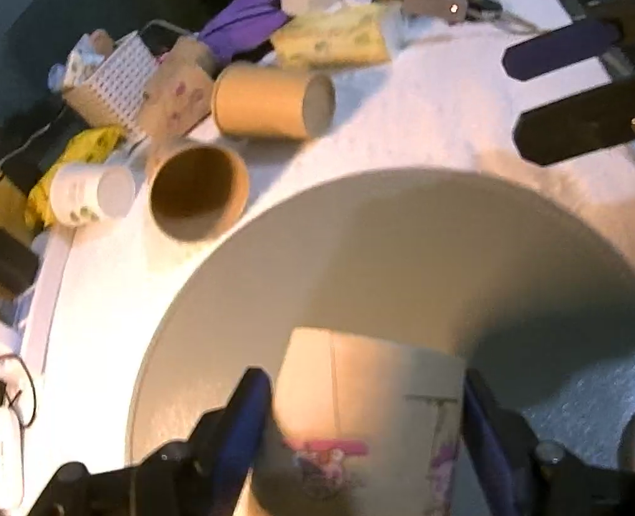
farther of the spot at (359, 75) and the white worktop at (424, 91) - The spot at (359, 75).
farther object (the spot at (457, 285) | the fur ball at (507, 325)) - Not in the image.
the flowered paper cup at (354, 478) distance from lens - 7.6 centimetres.
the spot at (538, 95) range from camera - 23.7 centimetres.
